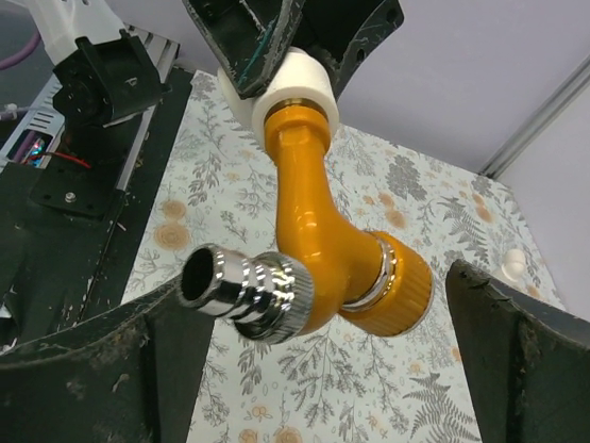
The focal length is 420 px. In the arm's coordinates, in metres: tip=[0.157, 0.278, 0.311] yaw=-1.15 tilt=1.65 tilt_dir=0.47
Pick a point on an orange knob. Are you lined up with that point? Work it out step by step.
Orange knob: at (400, 305)
Where the gripper would land if lowered straight down: (332, 270)
Error right in the image: about 0.026 m
Error up in the image: about -0.007 m
Image right, in the arm's axes = (cos(yaw), sin(yaw)) = (cos(-1.15), sin(-1.15)) = (0.408, -0.913)
Image up, in the arm's axes = (-sin(yaw), cos(yaw)) = (0.913, 0.408)
Move = error right * image right + error up * image up = 0.026 * (0.408, -0.913) + (-0.007) * (0.913, 0.408) = (0.004, -0.027) m
New position = tip + move = (0.157, 0.278) + (0.004, -0.027) = (0.161, 0.251) m
Length of the move = sqrt(0.004^2 + (-0.027)^2) = 0.027 m
Lined up (within 0.02 m)? 0.027 >= 0.02, so no
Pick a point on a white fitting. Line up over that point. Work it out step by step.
White fitting: at (301, 78)
Where the gripper would land if lowered straight down: (332, 270)
Error right in the image: about -0.029 m
Error up in the image: about 0.067 m
Image right, in the arm's axes = (cos(yaw), sin(yaw)) = (cos(-1.15), sin(-1.15)) = (0.408, -0.913)
Image up, in the arm's axes = (-sin(yaw), cos(yaw)) = (0.913, 0.408)
Move = error right * image right + error up * image up = -0.029 * (0.408, -0.913) + 0.067 * (0.913, 0.408) = (0.049, 0.054) m
New position = tip + move = (0.157, 0.278) + (0.049, 0.054) = (0.206, 0.332) m
Length of the move = sqrt(0.049^2 + 0.054^2) = 0.073 m
Lined up to begin with (within 0.02 m)? 0.073 >= 0.02, so no
